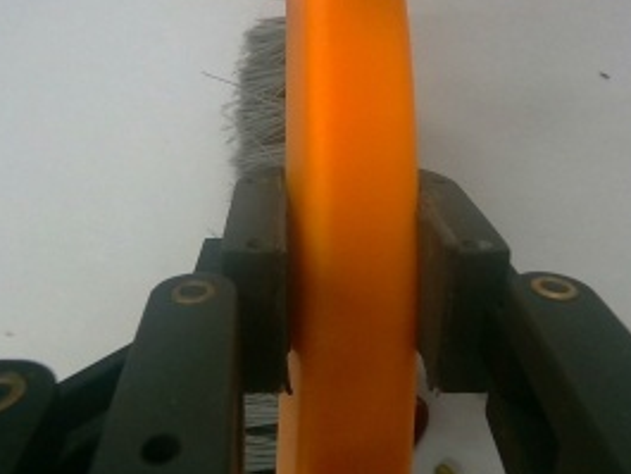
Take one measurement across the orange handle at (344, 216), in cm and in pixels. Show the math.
Physical size ≈ 2.2 cm
Edge pixels: (288, 215), (416, 218)
Size in the image = √((416 - 288)² + (218 - 215)²) = 128 px
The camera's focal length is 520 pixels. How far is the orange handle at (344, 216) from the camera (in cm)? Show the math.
Depth = focal length × physical size / size in the image = 520 × 2.2 / 128 = 8.9 cm
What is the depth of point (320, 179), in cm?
8.4
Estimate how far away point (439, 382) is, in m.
0.08
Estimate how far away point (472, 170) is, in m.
0.14
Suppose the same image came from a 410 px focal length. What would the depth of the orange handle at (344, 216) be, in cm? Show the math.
Depth = focal length × physical size / size in the image = 410 × 2.2 / 128 = 7.0 cm
